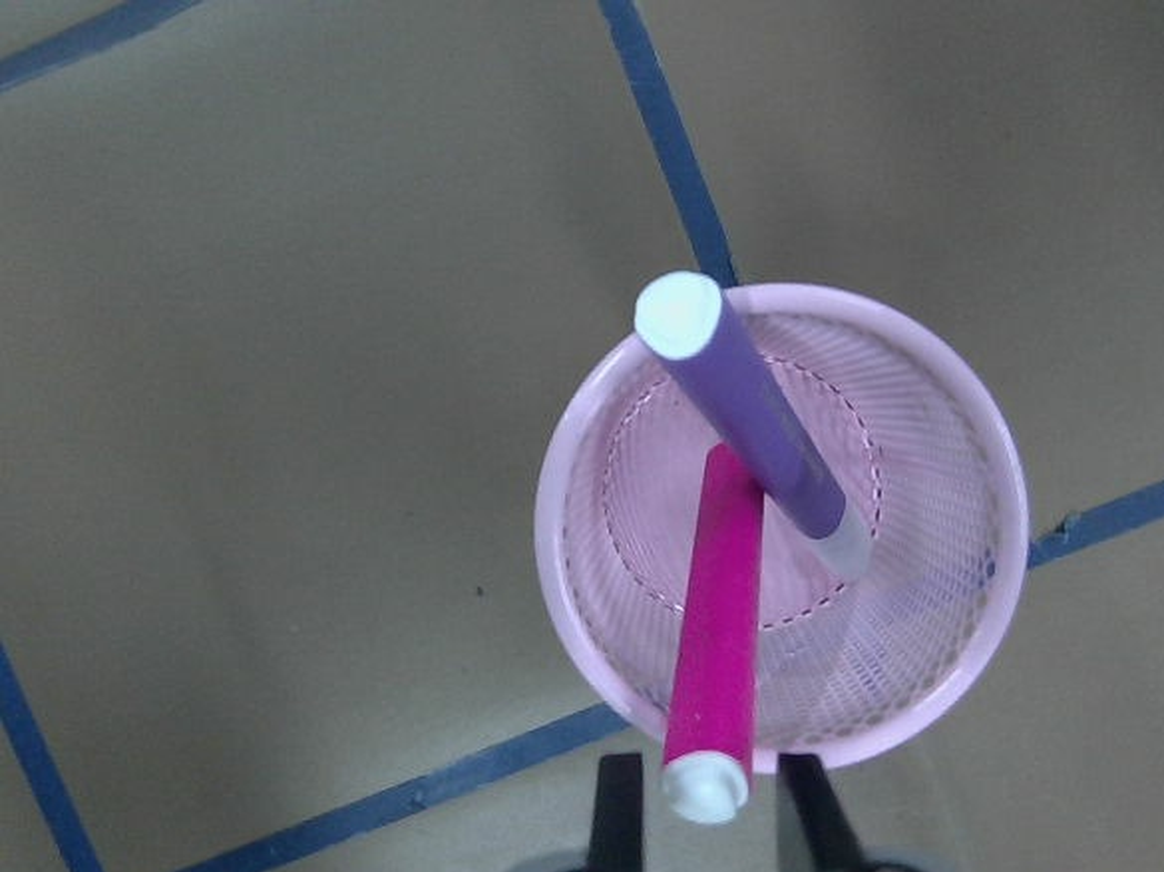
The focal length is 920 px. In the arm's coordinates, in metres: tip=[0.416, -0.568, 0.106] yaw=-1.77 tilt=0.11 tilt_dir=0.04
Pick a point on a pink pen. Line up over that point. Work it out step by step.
Pink pen: pixel (713, 687)
Going straight down, the gripper lands at: (709, 813)
Error right in the picture ≈ 0.002 m
Error up in the picture ≈ 0.022 m
Picture right, in the arm's axes = (cos(yaw), sin(yaw)) = (cos(-1.77), sin(-1.77)) = (-0.198, -0.980)
Picture up, in the arm's axes = (-sin(yaw), cos(yaw)) = (0.980, -0.198)
Move = error right × picture right + error up × picture up = 0.002 × (-0.198, -0.980) + 0.022 × (0.980, -0.198) = (0.021, -0.006) m
Goal = tip + move = (0.416, -0.568) + (0.021, -0.006) = (0.437, -0.574) m
Distance to move = √(0.021² + (-0.006)²) = 0.022 m
Lined up to begin with (within 0.02 m)? 0.022 ≥ 0.02, so no
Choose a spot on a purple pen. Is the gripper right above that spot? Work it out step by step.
Purple pen: pixel (687, 323)
Going straight down, the gripper lands at: (709, 813)
Error right in the picture ≈ -0.002 m
Error up in the picture ≈ 0.081 m
Picture right, in the arm's axes = (cos(yaw), sin(yaw)) = (cos(-1.77), sin(-1.77)) = (-0.198, -0.980)
Picture up, in the arm's axes = (-sin(yaw), cos(yaw)) = (0.980, -0.198)
Move = error right × picture right + error up × picture up = -0.002 × (-0.198, -0.980) + 0.081 × (0.980, -0.198) = (0.080, -0.014) m
Goal = tip + move = (0.416, -0.568) + (0.080, -0.014) = (0.496, -0.582) m
Distance to move = √(0.080² + (-0.014)²) = 0.081 m
Lined up (within 0.02 m)? 0.081 ≥ 0.02, so no
